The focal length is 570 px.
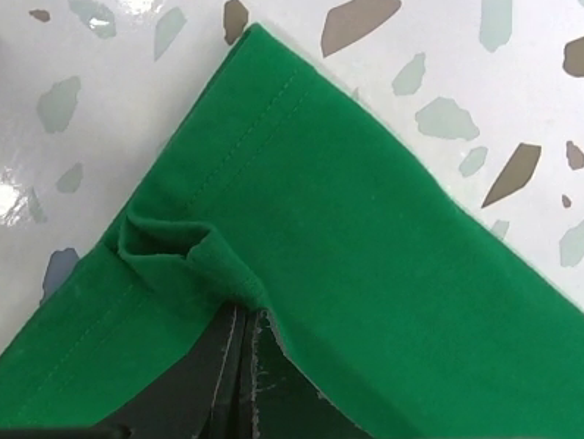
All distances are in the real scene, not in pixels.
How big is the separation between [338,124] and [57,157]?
0.08m

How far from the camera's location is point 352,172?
0.18m

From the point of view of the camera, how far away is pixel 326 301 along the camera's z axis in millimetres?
186

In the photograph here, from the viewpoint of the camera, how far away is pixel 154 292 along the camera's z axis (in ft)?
0.57

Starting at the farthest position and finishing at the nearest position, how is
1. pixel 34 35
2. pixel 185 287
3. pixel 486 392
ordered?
pixel 486 392, pixel 185 287, pixel 34 35

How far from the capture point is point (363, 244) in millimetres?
184

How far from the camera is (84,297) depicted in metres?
0.17

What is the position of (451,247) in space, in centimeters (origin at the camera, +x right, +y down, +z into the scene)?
(5.2, 0.9, 19.0)

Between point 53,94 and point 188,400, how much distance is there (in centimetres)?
10.7

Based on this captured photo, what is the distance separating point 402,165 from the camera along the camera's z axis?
18.0 cm

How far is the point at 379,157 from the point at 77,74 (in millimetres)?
91

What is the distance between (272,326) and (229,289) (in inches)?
1.87

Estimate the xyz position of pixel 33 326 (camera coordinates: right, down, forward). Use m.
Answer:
(-0.077, 0.032, 0.167)

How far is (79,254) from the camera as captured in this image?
0.552ft

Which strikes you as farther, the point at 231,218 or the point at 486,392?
the point at 486,392

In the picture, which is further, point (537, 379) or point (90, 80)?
point (537, 379)

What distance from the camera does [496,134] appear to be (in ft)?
0.62

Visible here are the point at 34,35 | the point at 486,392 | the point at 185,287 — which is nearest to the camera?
the point at 34,35

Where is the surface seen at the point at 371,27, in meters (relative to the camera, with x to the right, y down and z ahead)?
(0.024, -0.057, 0.171)

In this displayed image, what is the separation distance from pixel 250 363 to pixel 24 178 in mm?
97

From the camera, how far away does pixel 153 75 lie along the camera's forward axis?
16.1 centimetres

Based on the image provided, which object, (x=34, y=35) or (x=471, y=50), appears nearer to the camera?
(x=34, y=35)

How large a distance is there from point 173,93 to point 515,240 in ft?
0.41
